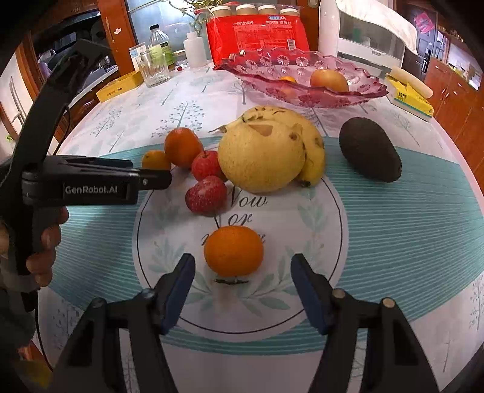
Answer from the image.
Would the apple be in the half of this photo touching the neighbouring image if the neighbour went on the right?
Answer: yes
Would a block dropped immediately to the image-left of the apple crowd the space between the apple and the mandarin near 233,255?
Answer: yes
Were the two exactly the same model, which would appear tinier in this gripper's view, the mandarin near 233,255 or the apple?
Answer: the apple
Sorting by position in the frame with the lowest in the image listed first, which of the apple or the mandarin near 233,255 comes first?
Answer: the mandarin
